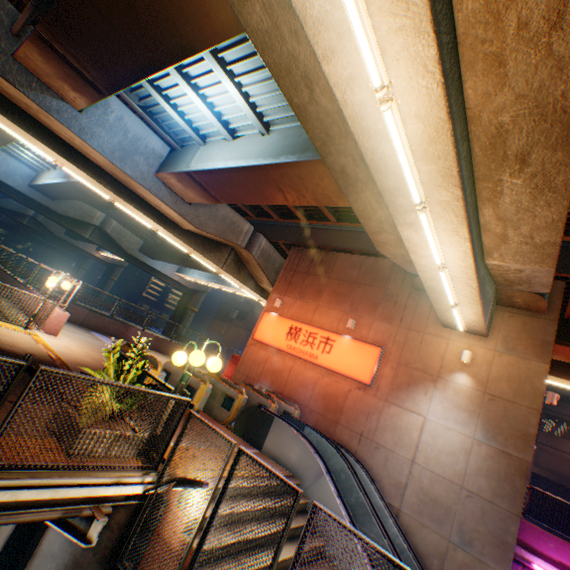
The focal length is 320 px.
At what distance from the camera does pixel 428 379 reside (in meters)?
11.7

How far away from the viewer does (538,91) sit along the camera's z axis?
4.00 metres

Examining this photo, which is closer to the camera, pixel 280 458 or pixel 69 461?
pixel 69 461

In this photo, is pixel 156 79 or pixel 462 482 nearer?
pixel 462 482

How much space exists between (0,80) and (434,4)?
1310 cm

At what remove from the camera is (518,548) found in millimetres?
11518

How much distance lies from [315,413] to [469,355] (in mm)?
6389

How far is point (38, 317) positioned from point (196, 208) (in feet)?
25.9

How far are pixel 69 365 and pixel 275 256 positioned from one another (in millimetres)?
13406

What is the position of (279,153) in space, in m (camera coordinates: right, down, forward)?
(-0.17, -4.02, 9.55)

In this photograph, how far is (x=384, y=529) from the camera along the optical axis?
28.9 ft

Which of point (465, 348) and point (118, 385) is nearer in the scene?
point (118, 385)

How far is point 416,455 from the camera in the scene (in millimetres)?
10911

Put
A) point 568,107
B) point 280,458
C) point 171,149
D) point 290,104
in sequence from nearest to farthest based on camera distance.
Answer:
point 568,107 → point 290,104 → point 280,458 → point 171,149

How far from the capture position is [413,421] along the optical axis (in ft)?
37.3

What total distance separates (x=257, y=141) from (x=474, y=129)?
7.31 m

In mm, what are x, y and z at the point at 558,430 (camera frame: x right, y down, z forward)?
(24324, 12905, 28076)

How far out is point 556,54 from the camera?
3.57m

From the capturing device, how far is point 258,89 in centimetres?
920

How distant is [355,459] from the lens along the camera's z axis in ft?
37.5

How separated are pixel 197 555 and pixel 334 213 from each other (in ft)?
40.7

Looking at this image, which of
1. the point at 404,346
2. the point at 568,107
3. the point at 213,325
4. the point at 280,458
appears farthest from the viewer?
the point at 213,325

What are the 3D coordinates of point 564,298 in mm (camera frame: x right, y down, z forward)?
(11218, 545, 12524)
